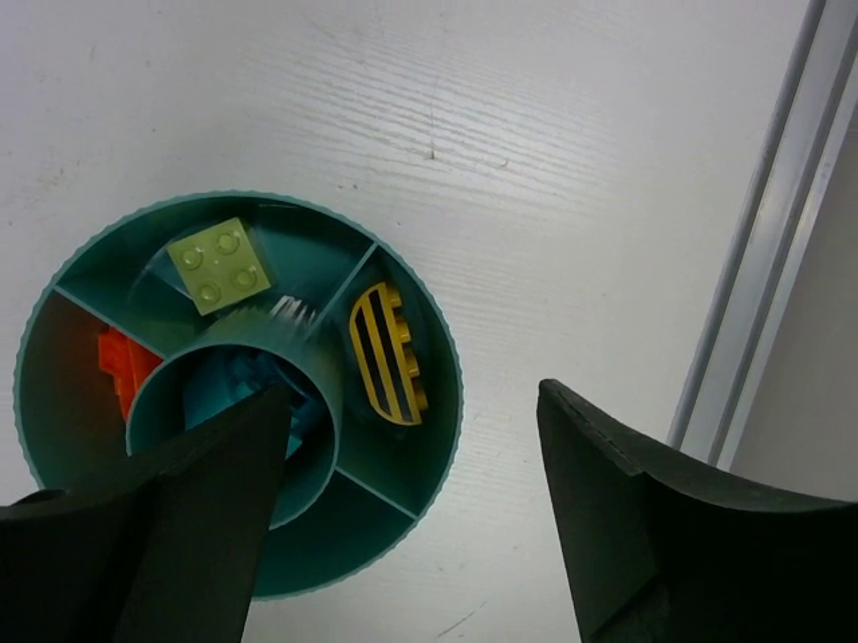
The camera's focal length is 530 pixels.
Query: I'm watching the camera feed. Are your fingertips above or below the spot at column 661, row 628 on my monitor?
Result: above
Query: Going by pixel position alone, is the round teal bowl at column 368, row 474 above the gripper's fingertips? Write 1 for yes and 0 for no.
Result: 0
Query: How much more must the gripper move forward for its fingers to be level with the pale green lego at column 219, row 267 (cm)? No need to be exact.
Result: 8 centimeters
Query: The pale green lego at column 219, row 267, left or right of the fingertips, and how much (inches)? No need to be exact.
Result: 3 inches to the left
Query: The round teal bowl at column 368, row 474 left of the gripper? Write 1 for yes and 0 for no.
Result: 1
